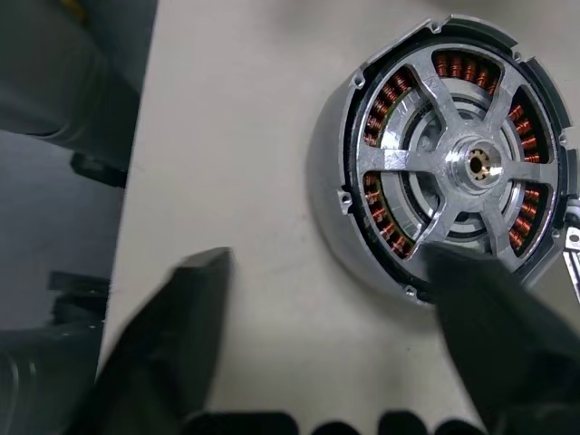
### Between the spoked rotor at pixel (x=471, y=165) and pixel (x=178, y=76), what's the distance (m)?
0.096 meters

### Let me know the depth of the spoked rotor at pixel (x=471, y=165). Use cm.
10.8 centimeters

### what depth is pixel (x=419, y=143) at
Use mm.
109 millimeters

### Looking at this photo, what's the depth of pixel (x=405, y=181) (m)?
0.108 meters

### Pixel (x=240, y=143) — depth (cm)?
11.6 centimeters

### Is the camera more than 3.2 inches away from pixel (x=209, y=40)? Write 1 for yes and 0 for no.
1

